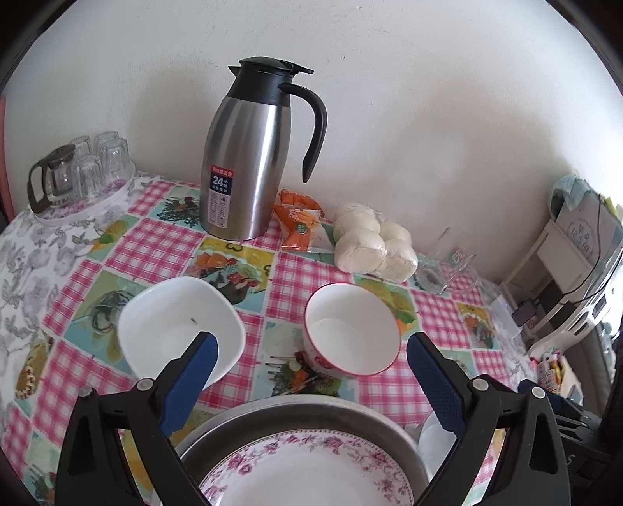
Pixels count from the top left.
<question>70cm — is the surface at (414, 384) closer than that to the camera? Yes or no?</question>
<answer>yes</answer>
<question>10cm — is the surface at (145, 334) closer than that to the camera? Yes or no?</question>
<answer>no</answer>
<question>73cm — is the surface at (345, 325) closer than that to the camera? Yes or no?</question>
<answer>yes</answer>
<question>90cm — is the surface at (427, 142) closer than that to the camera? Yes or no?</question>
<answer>yes</answer>
